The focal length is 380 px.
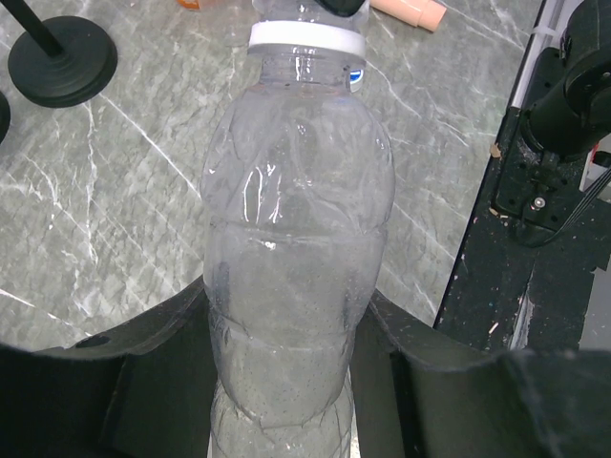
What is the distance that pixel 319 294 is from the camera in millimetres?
86

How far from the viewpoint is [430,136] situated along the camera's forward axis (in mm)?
376

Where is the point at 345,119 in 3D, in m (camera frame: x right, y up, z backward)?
(0.010, 0.027, -0.090)

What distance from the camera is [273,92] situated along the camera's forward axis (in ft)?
0.298

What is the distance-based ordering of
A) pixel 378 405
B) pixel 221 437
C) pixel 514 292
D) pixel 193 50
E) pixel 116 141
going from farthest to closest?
pixel 193 50 > pixel 116 141 > pixel 514 292 > pixel 221 437 > pixel 378 405

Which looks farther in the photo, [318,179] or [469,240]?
[469,240]

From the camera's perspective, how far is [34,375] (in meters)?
0.043

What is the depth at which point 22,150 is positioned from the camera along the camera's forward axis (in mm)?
376

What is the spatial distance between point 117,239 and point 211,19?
0.267 metres

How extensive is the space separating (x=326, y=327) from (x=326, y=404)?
25mm

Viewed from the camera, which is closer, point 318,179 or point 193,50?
point 318,179

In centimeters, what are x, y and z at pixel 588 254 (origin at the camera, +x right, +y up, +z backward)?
(25.8, -2.1, -33.6)

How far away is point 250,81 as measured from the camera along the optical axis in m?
0.396

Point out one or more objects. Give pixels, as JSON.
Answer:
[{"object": "clear unlabelled bottle", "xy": [296, 239]}]

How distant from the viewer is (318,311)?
8.7 cm

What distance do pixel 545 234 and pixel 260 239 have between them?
0.345 m

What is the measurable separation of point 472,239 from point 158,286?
0.290 meters

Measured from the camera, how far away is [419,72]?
398 mm
